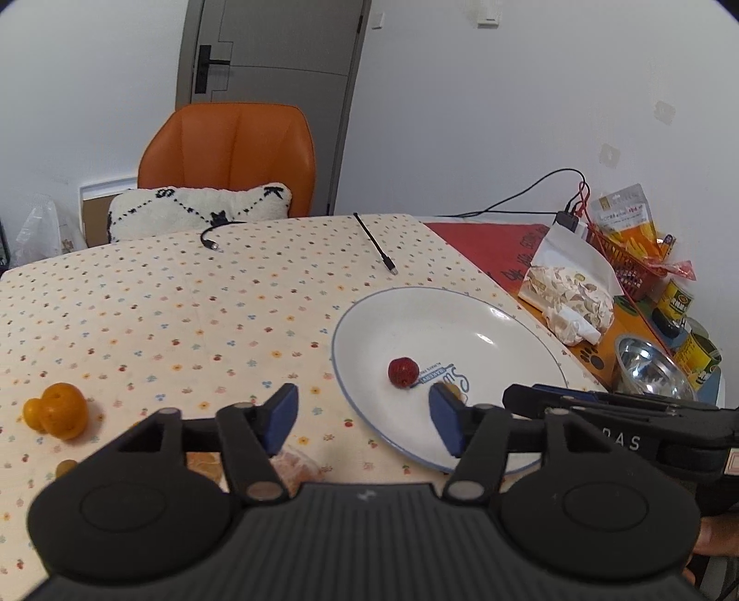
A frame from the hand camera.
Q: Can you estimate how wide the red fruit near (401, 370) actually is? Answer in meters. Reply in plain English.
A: The span of the red fruit near (401, 370) from edge to edge is 0.025m.
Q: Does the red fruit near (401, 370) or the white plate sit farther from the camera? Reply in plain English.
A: For the red fruit near (401, 370) versus the white plate, the deeper object is the white plate.
